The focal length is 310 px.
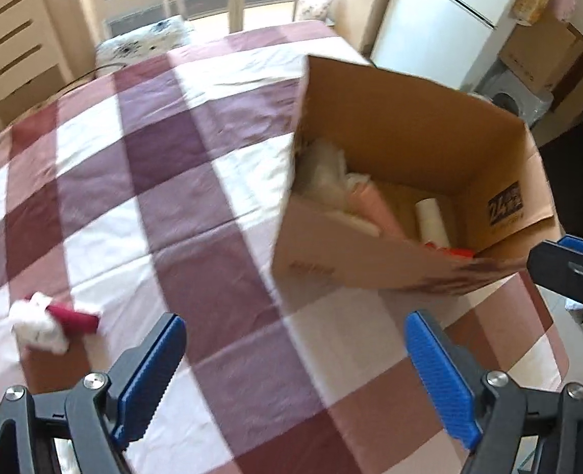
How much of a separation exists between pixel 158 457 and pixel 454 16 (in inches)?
64.09

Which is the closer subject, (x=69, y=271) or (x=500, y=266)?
(x=500, y=266)

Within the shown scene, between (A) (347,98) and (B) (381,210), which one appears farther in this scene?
(B) (381,210)

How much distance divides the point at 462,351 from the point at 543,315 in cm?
40.6

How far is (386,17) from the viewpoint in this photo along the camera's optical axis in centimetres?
131.6

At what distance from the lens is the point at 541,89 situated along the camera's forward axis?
3.245 ft

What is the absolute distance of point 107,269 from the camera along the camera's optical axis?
304mm

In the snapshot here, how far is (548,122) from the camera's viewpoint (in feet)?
5.71

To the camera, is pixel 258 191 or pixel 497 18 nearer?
pixel 258 191

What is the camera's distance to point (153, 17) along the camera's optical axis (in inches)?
41.79

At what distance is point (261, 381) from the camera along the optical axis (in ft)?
0.92

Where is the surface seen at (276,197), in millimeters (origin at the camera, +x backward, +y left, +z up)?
(-359, 17, 46)

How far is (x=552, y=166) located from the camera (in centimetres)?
151.2

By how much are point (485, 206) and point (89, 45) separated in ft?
4.25

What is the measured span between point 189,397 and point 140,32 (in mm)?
1251

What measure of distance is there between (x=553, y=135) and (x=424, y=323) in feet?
8.65

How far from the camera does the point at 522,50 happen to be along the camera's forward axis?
960 mm

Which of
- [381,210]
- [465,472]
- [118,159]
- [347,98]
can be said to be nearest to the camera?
[465,472]

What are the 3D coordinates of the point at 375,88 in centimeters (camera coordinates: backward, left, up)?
(-24.7, -7.3, 13.1)

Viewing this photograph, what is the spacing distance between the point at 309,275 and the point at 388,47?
1647 millimetres

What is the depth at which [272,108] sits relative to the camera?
0.41m

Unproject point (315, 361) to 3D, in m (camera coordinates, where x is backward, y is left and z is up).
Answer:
(-0.294, -0.023, -0.124)

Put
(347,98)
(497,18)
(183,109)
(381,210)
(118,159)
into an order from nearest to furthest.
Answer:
(347,98), (381,210), (118,159), (183,109), (497,18)
